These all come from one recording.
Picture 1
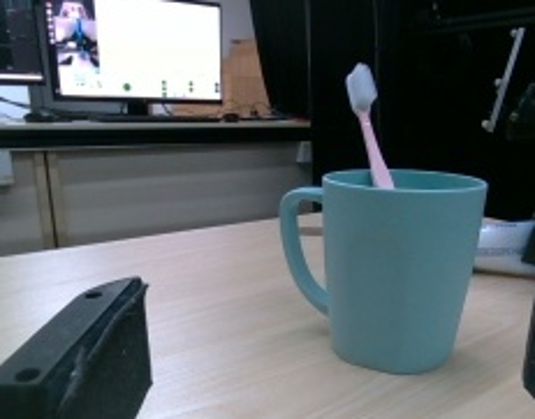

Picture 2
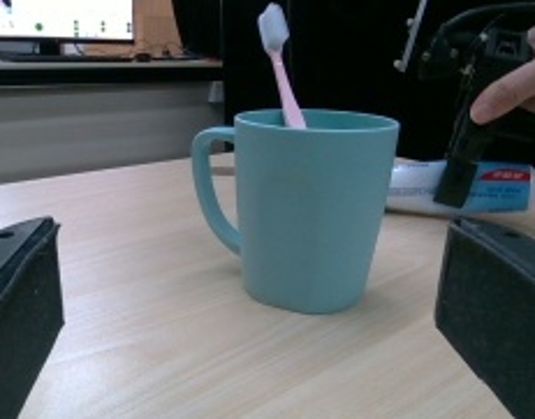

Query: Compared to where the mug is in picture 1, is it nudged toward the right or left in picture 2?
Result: left
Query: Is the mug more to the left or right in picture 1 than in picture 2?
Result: right
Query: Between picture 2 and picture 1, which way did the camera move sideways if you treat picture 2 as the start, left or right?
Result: left
